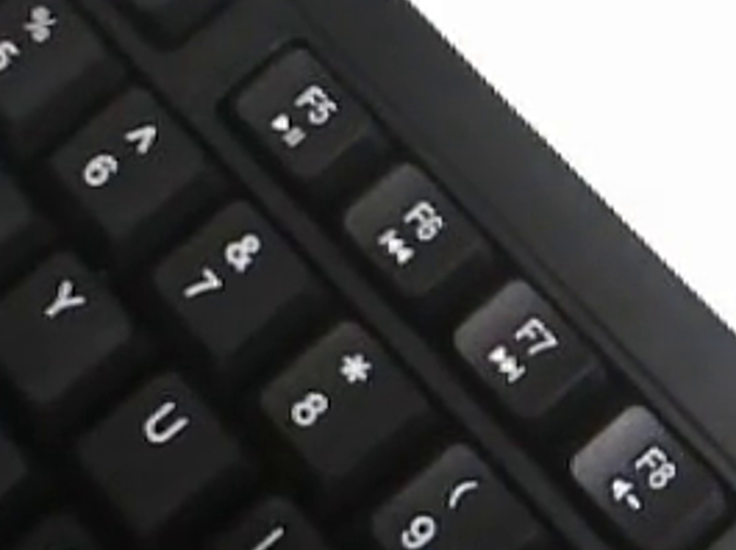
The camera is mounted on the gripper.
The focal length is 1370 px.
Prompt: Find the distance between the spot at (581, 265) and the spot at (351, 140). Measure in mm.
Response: 30 mm

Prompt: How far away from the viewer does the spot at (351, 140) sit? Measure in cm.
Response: 16.0 cm

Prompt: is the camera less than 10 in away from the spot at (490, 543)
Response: yes

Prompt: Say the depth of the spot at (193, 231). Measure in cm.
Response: 16.0 cm

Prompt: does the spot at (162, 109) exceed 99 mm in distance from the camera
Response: yes

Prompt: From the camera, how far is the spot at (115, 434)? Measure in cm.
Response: 15.3 cm

